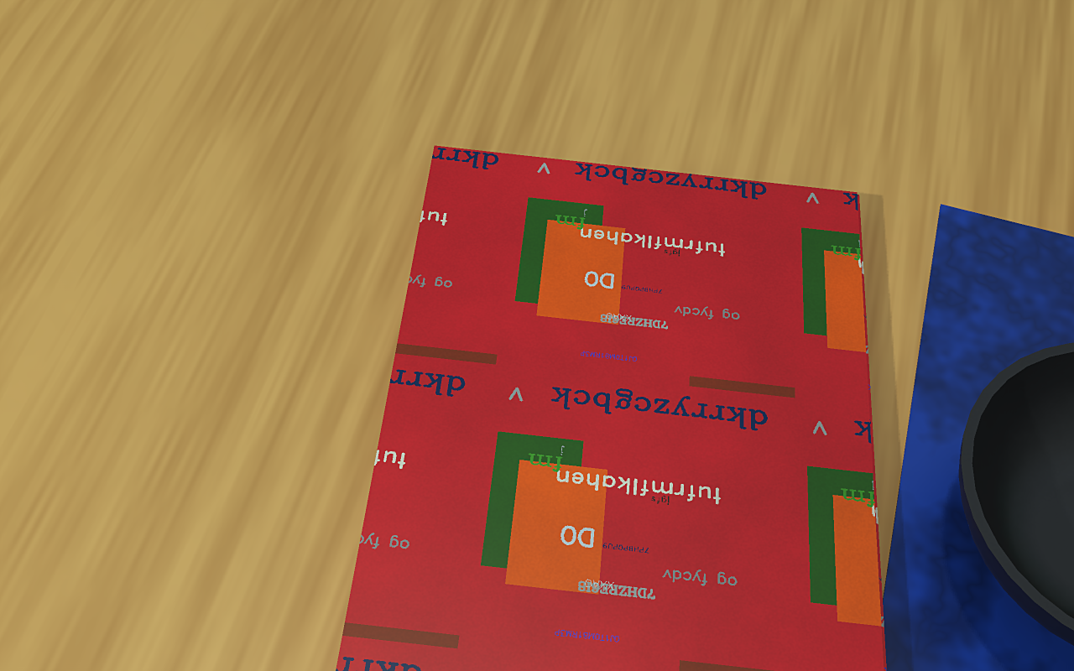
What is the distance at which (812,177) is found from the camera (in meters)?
0.46

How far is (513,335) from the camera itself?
40.4 cm

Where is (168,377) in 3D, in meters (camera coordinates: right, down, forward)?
(-0.109, 0.012, 0.400)

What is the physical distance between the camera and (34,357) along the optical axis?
0.40 meters

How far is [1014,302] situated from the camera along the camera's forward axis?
0.43 meters

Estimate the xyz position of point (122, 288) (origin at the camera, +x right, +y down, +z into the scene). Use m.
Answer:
(-0.128, -0.014, 0.417)

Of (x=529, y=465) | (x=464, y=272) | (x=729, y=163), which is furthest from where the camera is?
(x=729, y=163)

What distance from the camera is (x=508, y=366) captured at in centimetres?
39.7

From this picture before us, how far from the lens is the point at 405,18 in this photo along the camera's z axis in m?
0.49

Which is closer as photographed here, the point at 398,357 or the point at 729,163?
the point at 398,357

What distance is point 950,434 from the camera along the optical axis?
403 mm

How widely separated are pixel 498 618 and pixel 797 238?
16.1 centimetres

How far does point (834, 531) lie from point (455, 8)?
9.53 inches

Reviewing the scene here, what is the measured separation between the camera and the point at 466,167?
0.44 meters

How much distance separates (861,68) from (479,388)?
202 millimetres

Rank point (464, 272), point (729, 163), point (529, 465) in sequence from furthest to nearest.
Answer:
point (729, 163)
point (464, 272)
point (529, 465)

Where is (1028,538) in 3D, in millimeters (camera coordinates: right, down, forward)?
(138, 57, 380)

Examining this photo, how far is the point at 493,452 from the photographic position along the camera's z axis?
380mm

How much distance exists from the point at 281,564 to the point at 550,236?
0.435ft

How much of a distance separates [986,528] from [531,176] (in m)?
0.18

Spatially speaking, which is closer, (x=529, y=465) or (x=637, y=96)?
(x=529, y=465)

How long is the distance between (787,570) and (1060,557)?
0.08 m
